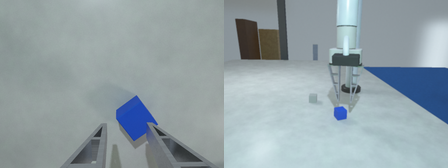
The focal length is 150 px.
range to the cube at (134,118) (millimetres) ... 148
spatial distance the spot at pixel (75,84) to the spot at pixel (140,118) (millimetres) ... 84
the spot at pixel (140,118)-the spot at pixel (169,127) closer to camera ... spot at pixel (140,118)
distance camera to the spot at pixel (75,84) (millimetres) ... 176
